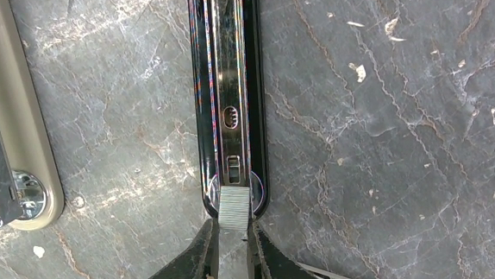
how long is the thing, the staples
Report lengths in cm. Round it. Write numbers in words.
two centimetres
What is the distance between the camera and the staples, in cm? Round it. Write numbers in words.
fourteen centimetres
Estimate the camera's range to the black stapler. Report lengths in cm. Round it. Write numbers in words.
fifteen centimetres
What is the distance between the staples at (234, 216) and the black stapler at (229, 91), measured point to point, in cm? Round it. Write numbers in words.
five centimetres
